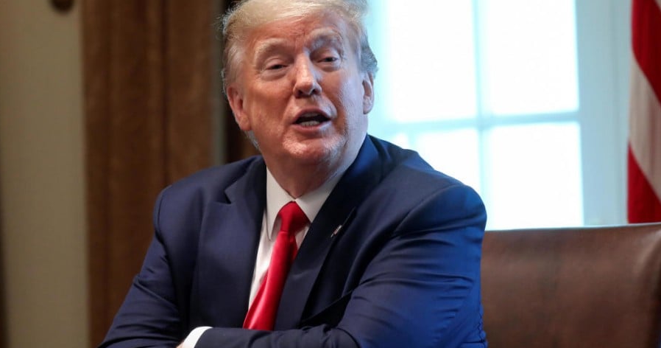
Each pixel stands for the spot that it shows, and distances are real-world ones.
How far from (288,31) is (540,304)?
0.81 metres

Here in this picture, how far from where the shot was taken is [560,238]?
376 cm

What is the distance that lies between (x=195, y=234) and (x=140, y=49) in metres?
3.08

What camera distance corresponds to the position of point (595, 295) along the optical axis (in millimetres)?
3515

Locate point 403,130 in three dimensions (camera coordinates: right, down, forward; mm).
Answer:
(283, -166, 6663)

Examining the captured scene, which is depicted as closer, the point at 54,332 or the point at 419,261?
the point at 419,261

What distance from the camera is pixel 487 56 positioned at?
6.31 metres

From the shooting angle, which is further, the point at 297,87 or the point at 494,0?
the point at 494,0

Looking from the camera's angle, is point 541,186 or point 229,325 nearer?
point 229,325

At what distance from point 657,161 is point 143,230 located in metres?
2.63

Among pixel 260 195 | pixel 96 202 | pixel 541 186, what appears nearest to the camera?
pixel 260 195

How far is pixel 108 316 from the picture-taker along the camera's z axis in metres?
7.10

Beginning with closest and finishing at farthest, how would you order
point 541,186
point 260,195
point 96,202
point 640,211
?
point 260,195 < point 640,211 < point 541,186 < point 96,202

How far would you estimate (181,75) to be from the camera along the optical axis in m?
6.71

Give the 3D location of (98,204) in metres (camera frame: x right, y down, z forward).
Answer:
(-0.97, 0.13, 7.19)

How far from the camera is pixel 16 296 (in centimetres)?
827

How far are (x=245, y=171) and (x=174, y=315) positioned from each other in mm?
597

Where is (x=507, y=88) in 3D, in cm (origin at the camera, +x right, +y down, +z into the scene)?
(64, -31, 622)

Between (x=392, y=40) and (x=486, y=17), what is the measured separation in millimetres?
521

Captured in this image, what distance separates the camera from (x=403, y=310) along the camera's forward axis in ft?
10.6

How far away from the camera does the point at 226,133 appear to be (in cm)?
678

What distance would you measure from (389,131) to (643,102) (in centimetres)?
182

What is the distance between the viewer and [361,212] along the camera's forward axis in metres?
3.67
